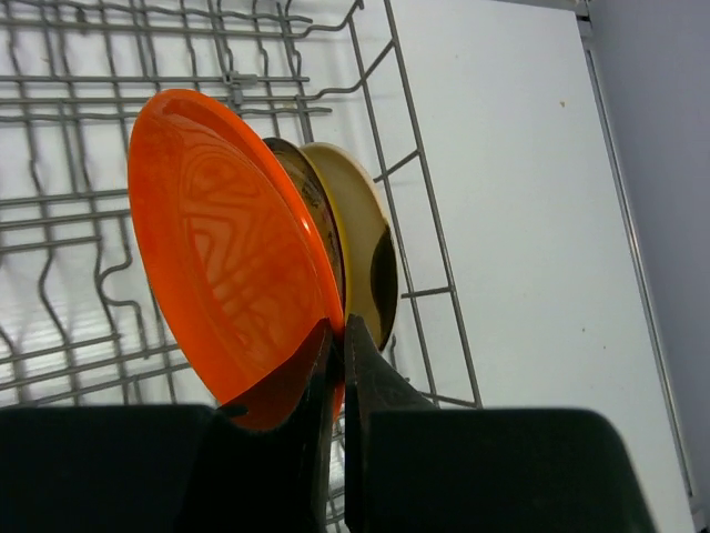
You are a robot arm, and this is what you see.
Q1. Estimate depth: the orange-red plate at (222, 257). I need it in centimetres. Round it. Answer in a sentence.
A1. The orange-red plate at (222, 257) appears at a camera distance of 19 centimetres.

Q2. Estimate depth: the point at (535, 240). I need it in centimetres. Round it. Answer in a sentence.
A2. The point at (535, 240) appears at a camera distance of 46 centimetres.

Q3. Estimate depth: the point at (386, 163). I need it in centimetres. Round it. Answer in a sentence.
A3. The point at (386, 163) appears at a camera distance of 40 centimetres.

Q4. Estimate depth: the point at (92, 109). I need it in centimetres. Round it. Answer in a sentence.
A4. The point at (92, 109) appears at a camera distance of 31 centimetres.

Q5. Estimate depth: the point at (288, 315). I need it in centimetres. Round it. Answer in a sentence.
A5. The point at (288, 315) appears at a camera distance of 18 centimetres.

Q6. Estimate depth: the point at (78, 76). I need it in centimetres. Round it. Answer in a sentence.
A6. The point at (78, 76) appears at a camera distance of 30 centimetres.

